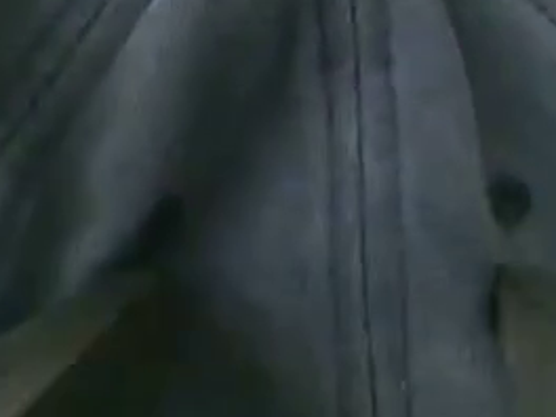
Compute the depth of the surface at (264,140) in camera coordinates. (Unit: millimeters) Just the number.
105
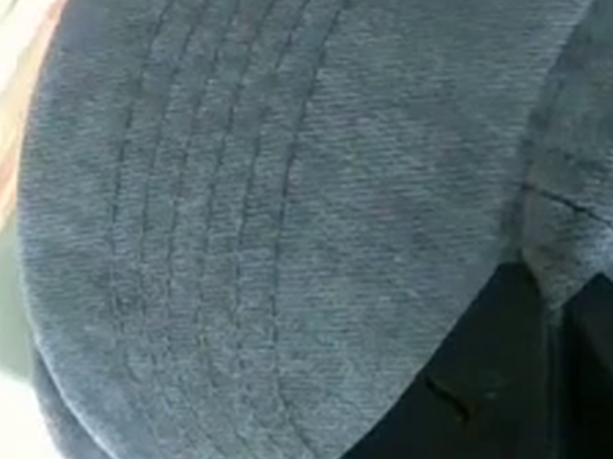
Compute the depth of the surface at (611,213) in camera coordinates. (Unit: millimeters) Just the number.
94
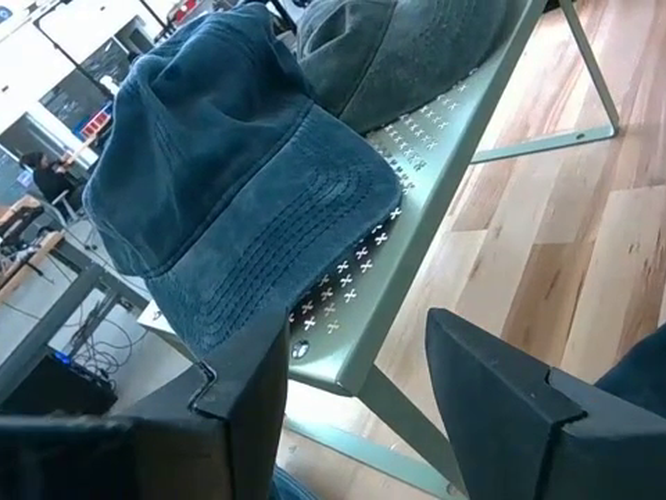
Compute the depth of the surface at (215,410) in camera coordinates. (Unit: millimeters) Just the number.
58
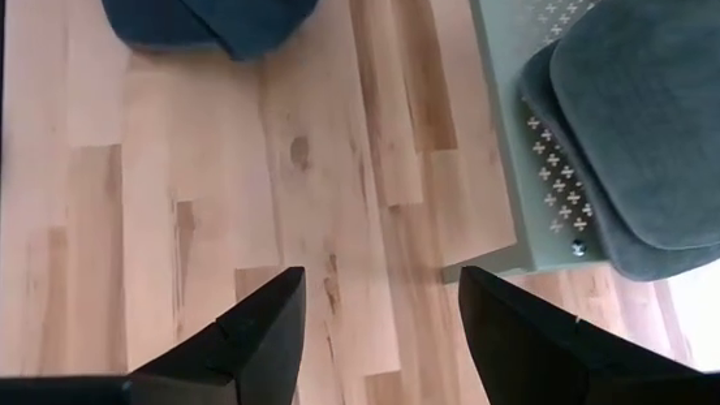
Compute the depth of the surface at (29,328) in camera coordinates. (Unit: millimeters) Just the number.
319
